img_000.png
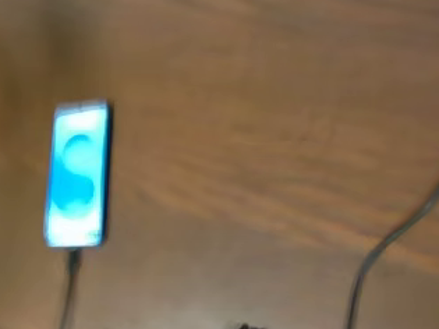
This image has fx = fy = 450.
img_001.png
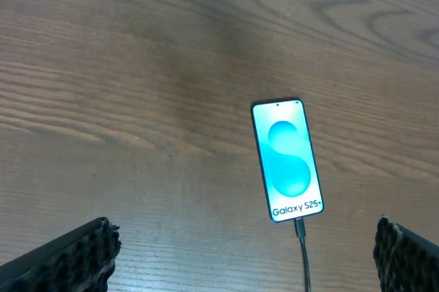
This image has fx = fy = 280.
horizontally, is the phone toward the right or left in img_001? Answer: right
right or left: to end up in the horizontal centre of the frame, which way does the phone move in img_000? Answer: right
